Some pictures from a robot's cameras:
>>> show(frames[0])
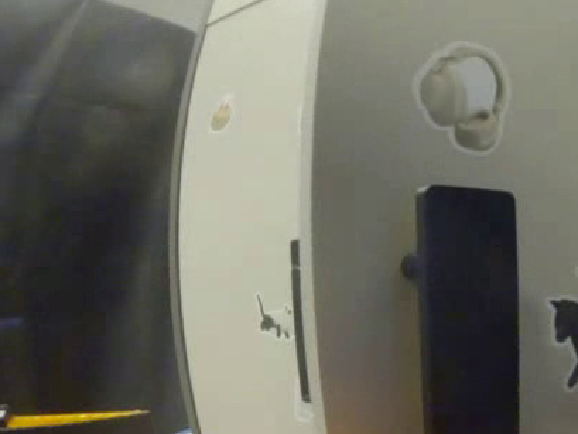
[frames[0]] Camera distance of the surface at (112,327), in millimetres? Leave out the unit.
905
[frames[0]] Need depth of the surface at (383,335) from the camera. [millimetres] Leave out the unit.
139
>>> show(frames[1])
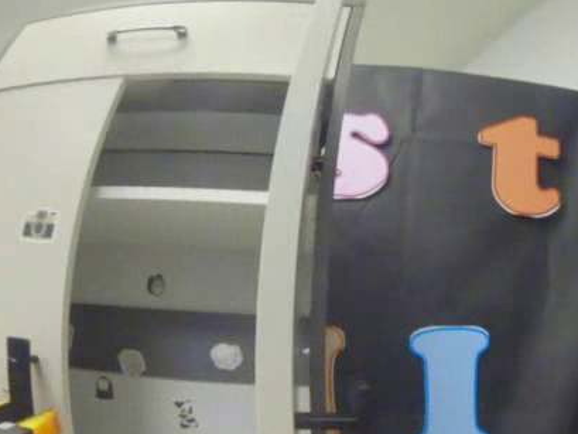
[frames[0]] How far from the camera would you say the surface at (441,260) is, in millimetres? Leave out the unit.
114
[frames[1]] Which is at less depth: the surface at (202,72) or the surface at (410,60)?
surface at (202,72)
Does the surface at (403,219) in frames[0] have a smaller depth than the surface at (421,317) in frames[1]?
Yep.
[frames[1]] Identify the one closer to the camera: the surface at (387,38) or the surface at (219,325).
surface at (219,325)
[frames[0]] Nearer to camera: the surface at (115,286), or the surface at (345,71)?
surface at (345,71)
